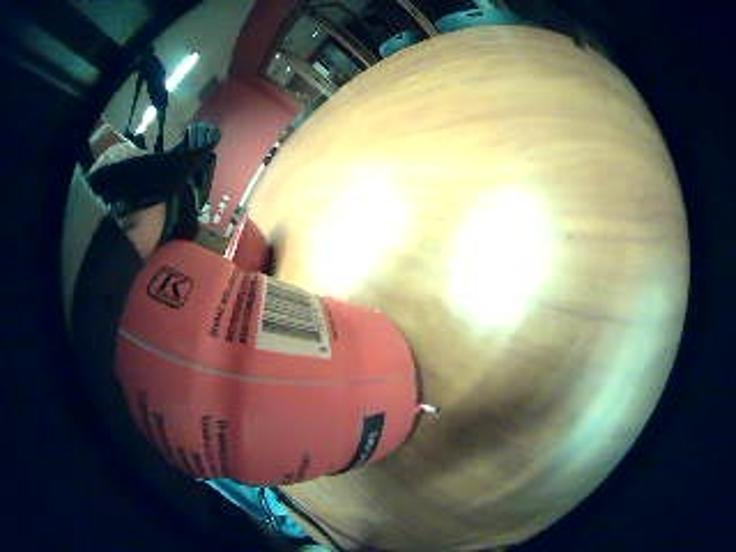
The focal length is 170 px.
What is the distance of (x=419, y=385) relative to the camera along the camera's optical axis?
0.061 m

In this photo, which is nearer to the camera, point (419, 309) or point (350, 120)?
point (419, 309)

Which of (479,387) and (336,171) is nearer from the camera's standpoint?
(479,387)

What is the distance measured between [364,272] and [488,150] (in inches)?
3.72

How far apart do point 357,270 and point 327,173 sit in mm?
140

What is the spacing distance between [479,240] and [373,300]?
5.7 centimetres

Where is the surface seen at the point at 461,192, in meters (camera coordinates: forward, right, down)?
(0.073, 0.041, -0.035)

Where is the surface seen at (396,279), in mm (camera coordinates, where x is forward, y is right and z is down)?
(84, 11, 7)

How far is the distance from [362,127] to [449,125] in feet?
0.415

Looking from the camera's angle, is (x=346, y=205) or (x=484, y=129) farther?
(x=346, y=205)

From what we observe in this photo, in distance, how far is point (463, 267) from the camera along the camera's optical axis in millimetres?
64

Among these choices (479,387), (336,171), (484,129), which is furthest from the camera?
(336,171)

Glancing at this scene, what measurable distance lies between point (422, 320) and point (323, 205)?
139mm

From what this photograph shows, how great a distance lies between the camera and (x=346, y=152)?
0.554 ft

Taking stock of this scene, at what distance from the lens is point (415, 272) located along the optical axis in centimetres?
7.8

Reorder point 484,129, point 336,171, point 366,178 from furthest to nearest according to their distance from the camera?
1. point 336,171
2. point 366,178
3. point 484,129

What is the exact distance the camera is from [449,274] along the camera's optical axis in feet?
0.221

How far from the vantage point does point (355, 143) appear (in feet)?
0.538

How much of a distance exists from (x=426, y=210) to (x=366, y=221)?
0.041m

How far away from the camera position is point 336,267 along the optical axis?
11.7 cm

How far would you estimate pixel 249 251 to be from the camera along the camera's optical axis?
18.0 centimetres

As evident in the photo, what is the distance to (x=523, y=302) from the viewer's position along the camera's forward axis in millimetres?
46

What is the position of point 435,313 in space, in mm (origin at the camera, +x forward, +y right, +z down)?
(67, 25, 20)
